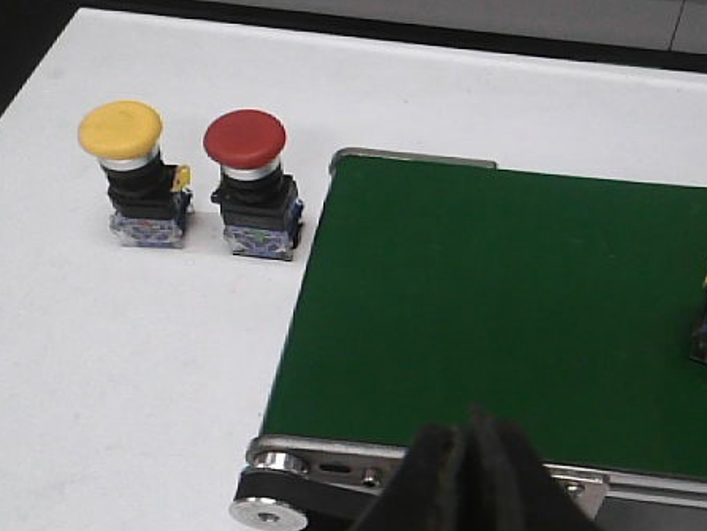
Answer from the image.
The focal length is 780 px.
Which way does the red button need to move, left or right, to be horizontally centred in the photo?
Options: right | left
right
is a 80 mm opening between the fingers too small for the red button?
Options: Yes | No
No
